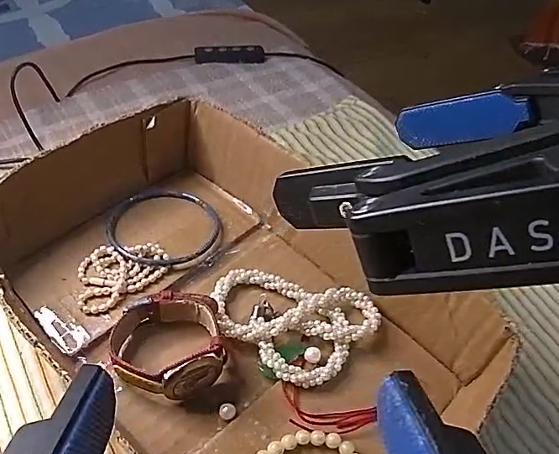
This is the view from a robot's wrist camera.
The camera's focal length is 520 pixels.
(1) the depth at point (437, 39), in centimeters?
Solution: 142.9 cm
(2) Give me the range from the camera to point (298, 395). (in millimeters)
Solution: 257 mm
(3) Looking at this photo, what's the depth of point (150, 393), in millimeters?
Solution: 249 mm
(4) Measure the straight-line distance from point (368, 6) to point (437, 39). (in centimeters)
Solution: 25.0 cm
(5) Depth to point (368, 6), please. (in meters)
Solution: 1.517 m
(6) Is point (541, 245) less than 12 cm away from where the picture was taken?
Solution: Yes
